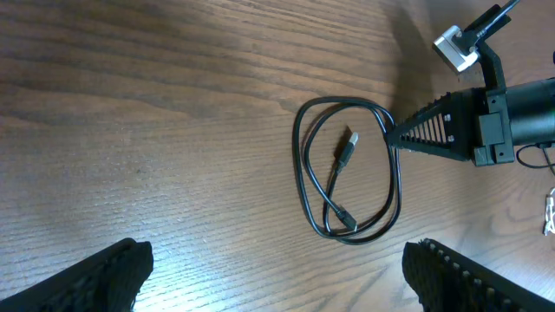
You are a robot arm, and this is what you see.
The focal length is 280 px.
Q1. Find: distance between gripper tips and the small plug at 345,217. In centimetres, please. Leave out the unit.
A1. 20.0

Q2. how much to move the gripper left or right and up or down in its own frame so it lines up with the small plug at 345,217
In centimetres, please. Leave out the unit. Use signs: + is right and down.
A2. 6.7, 10.7

